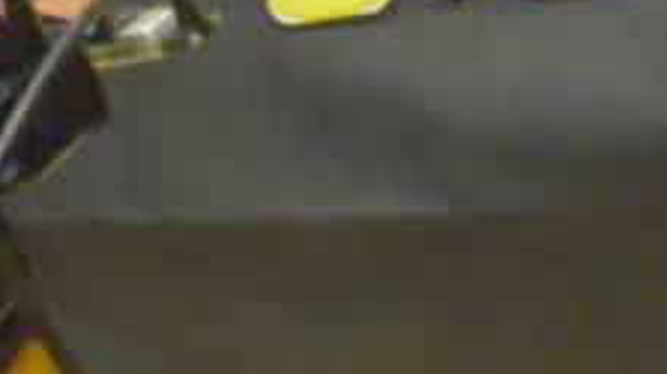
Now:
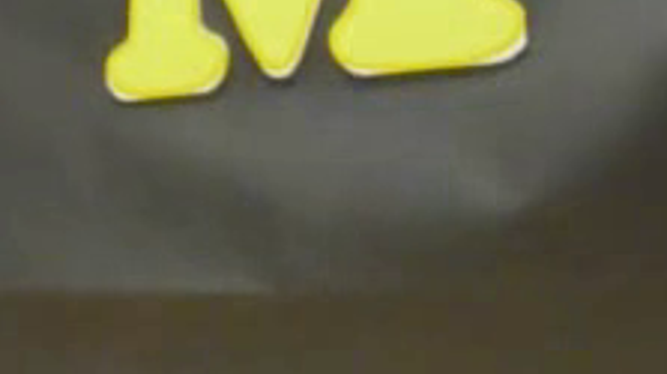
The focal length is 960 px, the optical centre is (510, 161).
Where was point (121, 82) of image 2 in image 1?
[284, 6]
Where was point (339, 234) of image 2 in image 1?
[517, 155]
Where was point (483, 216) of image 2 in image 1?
[666, 133]
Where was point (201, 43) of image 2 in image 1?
out of view
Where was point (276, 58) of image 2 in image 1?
out of view
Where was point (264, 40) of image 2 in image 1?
out of view
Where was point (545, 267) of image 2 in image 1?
out of view
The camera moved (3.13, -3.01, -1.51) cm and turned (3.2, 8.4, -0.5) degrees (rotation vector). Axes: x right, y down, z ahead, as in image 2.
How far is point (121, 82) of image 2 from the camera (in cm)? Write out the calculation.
In image 1: (284, 6)
Lens distortion: too large to triangulate
Depth ~ 77.4 cm
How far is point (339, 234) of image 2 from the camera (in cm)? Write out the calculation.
In image 1: (517, 155)
Lens distortion: too large to triangulate
Depth ~ 73.1 cm
